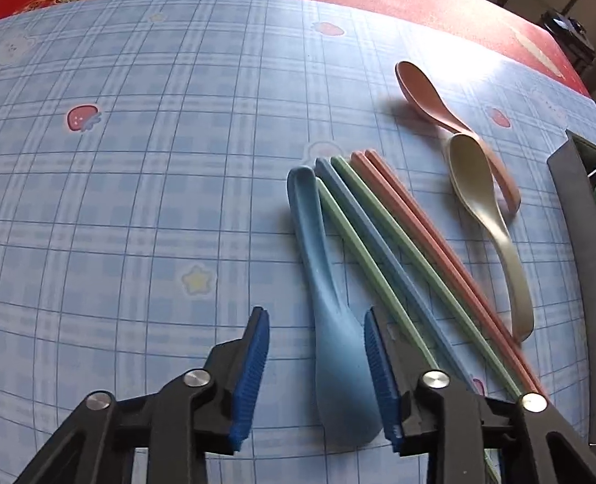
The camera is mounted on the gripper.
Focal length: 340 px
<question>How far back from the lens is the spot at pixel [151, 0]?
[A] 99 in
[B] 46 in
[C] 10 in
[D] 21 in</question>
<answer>[C]</answer>
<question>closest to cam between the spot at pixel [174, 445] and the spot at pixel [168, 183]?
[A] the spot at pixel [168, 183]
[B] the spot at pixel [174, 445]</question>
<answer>[B]</answer>
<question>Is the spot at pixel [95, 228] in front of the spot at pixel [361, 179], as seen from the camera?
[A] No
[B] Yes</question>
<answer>[B]</answer>
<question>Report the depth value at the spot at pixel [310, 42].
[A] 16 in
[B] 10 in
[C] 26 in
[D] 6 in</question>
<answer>[B]</answer>
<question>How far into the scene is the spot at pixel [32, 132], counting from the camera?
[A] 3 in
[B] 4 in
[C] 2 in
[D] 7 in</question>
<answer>[D]</answer>
